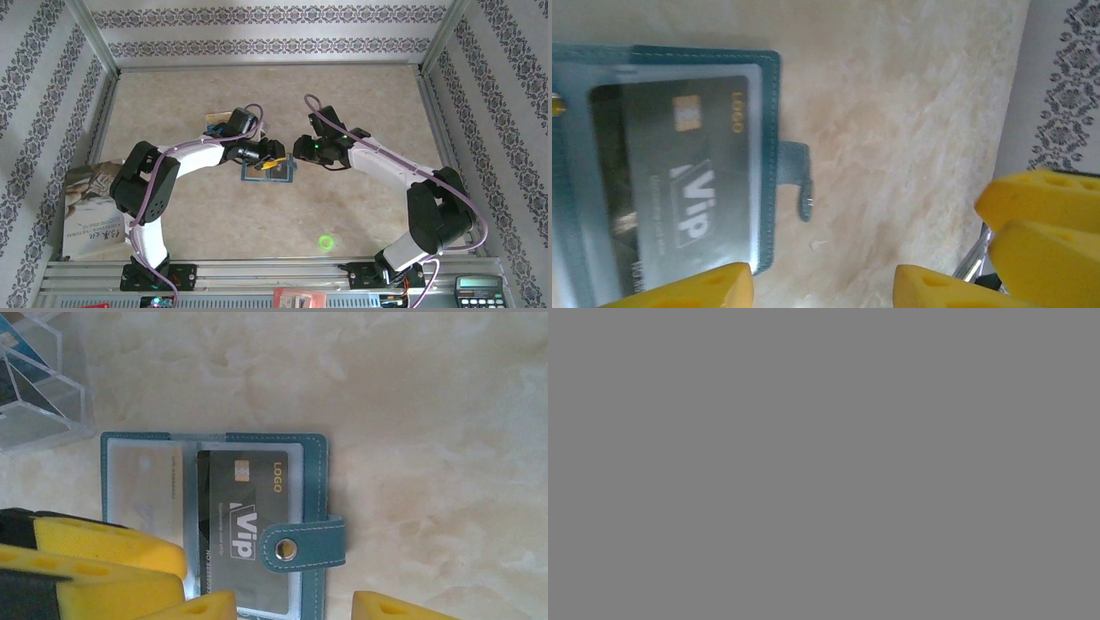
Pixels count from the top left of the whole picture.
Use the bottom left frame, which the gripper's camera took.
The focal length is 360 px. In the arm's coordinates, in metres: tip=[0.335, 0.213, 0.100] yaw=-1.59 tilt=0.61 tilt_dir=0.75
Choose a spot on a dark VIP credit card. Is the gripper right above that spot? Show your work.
Dark VIP credit card: at (240, 516)
Going straight down, the gripper lands at: (375, 541)
Error right in the image ≈ -0.068 m
Error up in the image ≈ 0.010 m
Image right, in the arm's axes = (cos(yaw), sin(yaw)) = (cos(-1.59), sin(-1.59)) = (-0.019, -1.000)
Image up, in the arm's axes = (-sin(yaw), cos(yaw)) = (1.000, -0.019)
Move = error right × image right + error up × image up = -0.068 × (-0.019, -1.000) + 0.010 × (1.000, -0.019) = (0.011, 0.068) m
Target = tip + move = (0.335, 0.213) + (0.011, 0.068) = (0.346, 0.281) m
Length of the move = √(0.011² + 0.068²) = 0.069 m
Lined up (within 0.02 m)? 0.069 ≥ 0.02, so no
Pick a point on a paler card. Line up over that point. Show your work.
Paler card: at (142, 489)
Going straight down, the gripper lands at: (375, 541)
Error right in the image ≈ -0.139 m
Error up in the image ≈ 0.022 m
Image right, in the arm's axes = (cos(yaw), sin(yaw)) = (cos(-1.59), sin(-1.59)) = (-0.019, -1.000)
Image up, in the arm's axes = (-sin(yaw), cos(yaw)) = (1.000, -0.019)
Move = error right × image right + error up × image up = -0.139 × (-0.019, -1.000) + 0.022 × (1.000, -0.019) = (0.025, 0.139) m
Target = tip + move = (0.335, 0.213) + (0.025, 0.139) = (0.360, 0.352) m
Length of the move = √(0.025² + 0.139²) = 0.141 m
Lined up before moving (within 0.02 m)? 0.141 ≥ 0.02, so no
